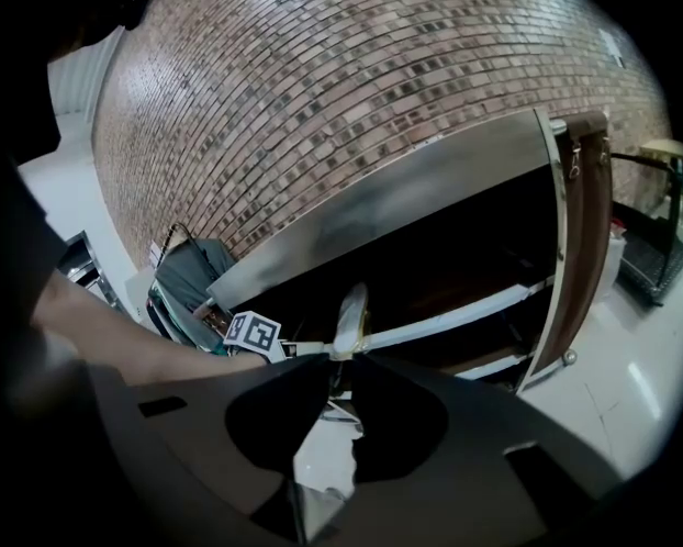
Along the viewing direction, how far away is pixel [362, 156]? 56.4 cm
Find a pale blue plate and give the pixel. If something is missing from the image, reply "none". none
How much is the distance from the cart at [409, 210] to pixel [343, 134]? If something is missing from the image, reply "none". 57.9 cm
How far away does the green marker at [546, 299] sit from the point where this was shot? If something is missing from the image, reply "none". none
